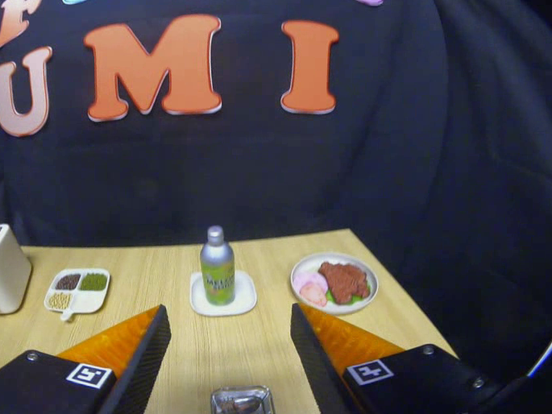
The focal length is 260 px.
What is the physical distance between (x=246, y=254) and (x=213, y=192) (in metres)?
0.224

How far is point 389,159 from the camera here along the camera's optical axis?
803 millimetres

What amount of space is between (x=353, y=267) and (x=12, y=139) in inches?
42.68

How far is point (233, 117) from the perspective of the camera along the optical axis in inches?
25.29

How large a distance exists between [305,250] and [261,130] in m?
0.387

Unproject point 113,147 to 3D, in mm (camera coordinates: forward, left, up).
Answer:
(605, 437, 188)

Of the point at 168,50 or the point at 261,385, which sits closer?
the point at 261,385

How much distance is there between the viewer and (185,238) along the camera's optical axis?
809mm

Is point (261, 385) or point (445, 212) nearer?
point (261, 385)

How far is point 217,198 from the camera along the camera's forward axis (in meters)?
0.760

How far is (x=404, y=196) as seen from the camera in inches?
34.89

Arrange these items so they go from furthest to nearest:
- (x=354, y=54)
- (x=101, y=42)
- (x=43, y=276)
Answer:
(x=354, y=54) → (x=43, y=276) → (x=101, y=42)

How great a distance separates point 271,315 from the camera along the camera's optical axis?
491 millimetres

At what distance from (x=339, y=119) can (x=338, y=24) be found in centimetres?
33.0

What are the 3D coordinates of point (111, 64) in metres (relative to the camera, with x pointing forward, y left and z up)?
(0.476, 0.394, 0.418)

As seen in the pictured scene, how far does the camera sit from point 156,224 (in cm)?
76.2

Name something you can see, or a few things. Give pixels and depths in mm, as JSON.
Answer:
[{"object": "white square coaster", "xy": [245, 295], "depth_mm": 535}]

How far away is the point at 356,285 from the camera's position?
1.752ft
